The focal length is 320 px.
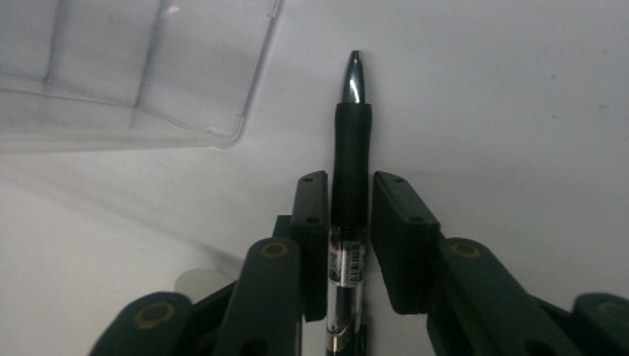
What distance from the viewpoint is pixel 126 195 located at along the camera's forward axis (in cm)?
12.8

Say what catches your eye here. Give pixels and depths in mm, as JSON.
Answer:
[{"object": "pen", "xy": [352, 149], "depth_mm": 87}, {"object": "box", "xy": [134, 67], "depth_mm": 121}]

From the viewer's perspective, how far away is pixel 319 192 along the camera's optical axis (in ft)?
0.26

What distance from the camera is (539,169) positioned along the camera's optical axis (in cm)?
9.8

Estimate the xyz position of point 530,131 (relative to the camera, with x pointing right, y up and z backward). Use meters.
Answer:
(0.066, 0.014, -0.097)

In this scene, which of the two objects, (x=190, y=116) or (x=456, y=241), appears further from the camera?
(x=190, y=116)

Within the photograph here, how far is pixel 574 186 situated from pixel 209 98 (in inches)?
4.80

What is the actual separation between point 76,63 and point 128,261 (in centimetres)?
8.2

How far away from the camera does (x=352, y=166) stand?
0.283ft

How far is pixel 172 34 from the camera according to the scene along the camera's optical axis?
11.6 cm

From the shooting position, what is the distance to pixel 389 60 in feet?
0.34

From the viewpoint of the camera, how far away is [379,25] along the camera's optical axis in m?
0.10

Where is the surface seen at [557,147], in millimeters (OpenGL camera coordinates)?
(73, 9, -96)

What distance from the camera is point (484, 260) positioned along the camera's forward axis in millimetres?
63

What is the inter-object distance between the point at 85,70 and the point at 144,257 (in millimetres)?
77

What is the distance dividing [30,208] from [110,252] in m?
0.04

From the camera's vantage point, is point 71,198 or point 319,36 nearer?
point 319,36
